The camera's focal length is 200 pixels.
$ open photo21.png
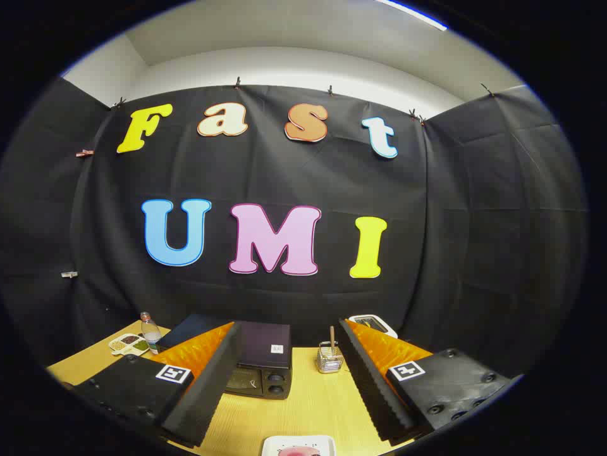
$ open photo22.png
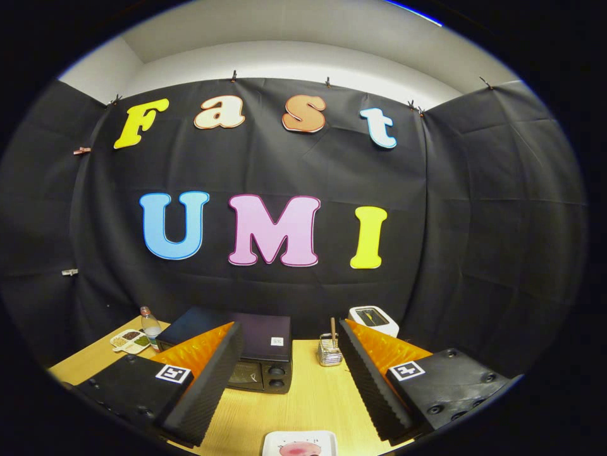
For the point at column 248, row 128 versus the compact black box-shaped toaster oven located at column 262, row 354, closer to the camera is the compact black box-shaped toaster oven located at column 262, row 354.
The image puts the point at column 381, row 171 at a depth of 93.9 centimeters.
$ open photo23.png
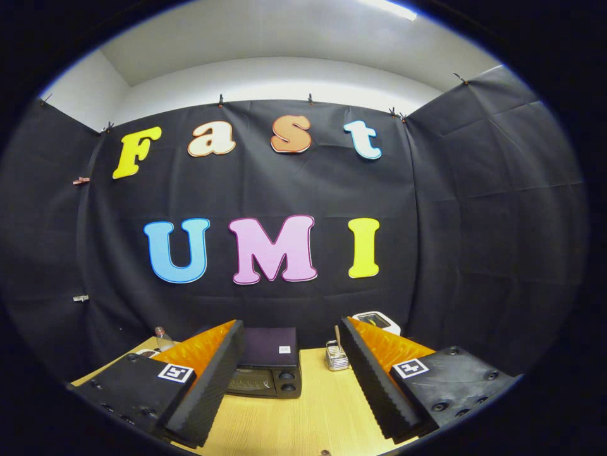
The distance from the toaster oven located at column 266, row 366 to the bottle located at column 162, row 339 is 44.5 centimeters.
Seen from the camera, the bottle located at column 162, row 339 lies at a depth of 49.7 centimeters.
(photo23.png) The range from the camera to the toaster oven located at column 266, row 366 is 39.7 centimeters.
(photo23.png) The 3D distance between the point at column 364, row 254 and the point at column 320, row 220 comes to 28.9 centimeters.
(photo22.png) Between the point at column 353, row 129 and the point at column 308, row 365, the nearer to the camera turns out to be the point at column 308, row 365.
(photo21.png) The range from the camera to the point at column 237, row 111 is 87.0 centimeters.
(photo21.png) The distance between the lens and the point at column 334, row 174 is 91.5 centimeters.
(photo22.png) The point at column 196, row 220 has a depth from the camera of 77.0 centimeters.
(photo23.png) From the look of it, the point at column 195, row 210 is 85.9 centimeters from the camera.
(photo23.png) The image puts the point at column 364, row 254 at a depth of 94.7 centimeters.
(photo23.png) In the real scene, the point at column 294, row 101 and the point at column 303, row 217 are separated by 88.8 centimeters, point to point.
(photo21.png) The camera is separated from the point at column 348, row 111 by 99.8 centimeters.
